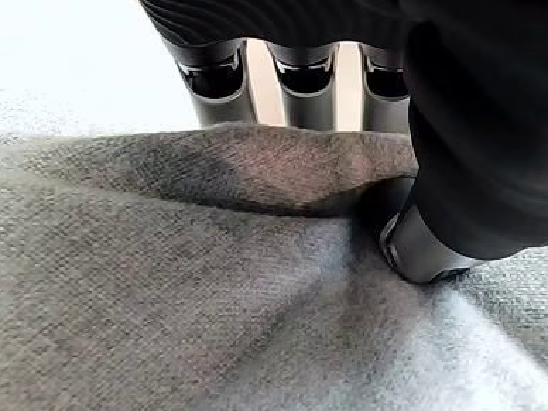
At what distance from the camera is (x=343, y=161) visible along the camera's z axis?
100mm

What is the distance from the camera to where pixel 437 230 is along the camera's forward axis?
78 mm

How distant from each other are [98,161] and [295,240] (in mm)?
40

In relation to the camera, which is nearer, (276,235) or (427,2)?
(427,2)

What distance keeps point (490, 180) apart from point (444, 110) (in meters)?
0.01

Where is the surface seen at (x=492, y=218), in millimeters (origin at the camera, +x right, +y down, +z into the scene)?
(36, 2, 68)

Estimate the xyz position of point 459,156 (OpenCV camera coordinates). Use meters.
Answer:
(0.027, -0.007, 0.063)

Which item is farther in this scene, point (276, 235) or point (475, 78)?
point (276, 235)

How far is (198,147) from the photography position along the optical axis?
96mm

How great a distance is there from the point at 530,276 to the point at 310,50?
6.7cm

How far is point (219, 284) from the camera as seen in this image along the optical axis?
3.17 inches

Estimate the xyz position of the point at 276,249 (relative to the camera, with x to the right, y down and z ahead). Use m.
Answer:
(0.000, 0.008, 0.086)

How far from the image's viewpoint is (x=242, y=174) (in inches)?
3.70

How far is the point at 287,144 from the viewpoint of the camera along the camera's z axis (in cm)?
9.9

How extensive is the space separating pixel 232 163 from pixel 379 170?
33 mm

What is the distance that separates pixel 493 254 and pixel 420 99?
0.03m

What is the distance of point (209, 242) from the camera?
0.277 ft

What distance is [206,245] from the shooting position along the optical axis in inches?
3.31

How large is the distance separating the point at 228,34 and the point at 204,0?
0.037ft

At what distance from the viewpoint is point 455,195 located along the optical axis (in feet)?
0.23
